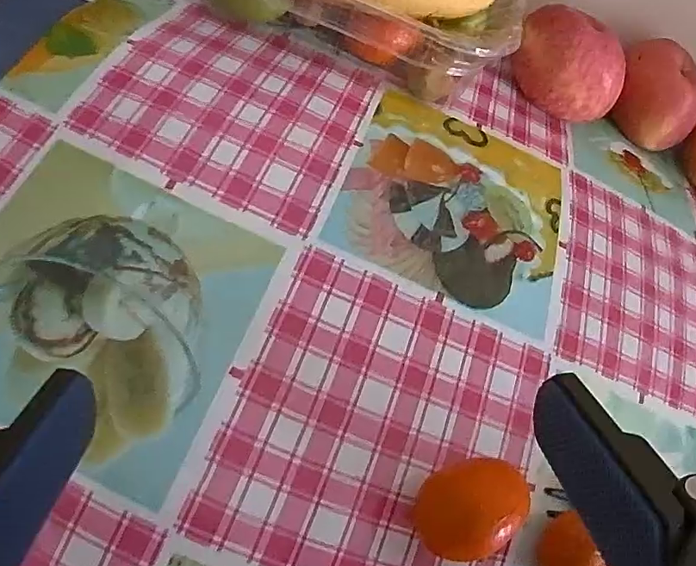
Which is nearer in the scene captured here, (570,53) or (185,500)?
(185,500)

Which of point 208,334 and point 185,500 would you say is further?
point 208,334

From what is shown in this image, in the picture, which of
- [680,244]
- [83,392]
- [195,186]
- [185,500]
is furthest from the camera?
[680,244]

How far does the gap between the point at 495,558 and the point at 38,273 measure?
20.9cm

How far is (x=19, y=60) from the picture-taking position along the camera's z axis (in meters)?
0.21

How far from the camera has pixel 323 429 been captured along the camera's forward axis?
0.19 meters

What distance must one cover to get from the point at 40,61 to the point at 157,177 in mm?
98

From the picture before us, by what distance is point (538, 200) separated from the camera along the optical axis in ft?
0.89

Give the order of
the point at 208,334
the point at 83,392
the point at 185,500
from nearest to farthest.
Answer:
the point at 83,392 → the point at 185,500 → the point at 208,334

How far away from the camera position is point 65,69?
21.7 cm

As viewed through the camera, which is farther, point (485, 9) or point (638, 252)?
point (638, 252)

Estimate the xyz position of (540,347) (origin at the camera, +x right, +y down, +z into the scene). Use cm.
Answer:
(8.9, 3.1, 23.3)

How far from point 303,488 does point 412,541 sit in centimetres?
4.6

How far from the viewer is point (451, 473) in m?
0.17

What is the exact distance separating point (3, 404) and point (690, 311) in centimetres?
34.9

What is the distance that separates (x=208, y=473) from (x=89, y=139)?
149mm

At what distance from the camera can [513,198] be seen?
266 millimetres

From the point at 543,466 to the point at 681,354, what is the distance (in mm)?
122

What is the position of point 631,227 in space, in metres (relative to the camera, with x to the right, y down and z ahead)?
(0.174, -0.029, 0.288)

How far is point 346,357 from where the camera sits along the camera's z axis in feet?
0.67

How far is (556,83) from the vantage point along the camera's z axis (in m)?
0.29

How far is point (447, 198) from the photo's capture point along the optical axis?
25.1 cm

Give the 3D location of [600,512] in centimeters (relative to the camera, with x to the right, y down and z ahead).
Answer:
(4.6, 4.3, 8.2)
